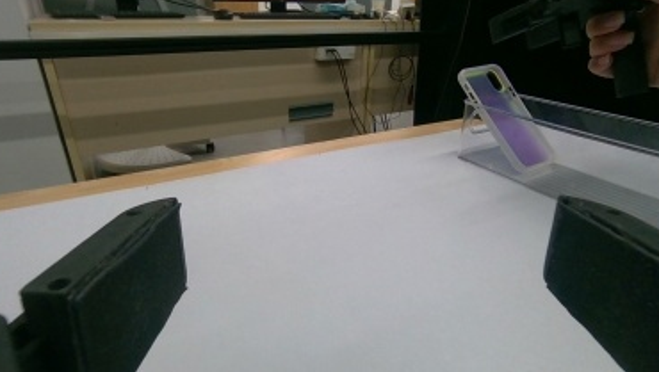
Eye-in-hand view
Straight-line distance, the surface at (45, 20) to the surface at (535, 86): 1.56 metres.
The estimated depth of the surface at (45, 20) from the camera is 1.15 metres.
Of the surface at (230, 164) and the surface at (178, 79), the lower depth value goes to the surface at (230, 164).
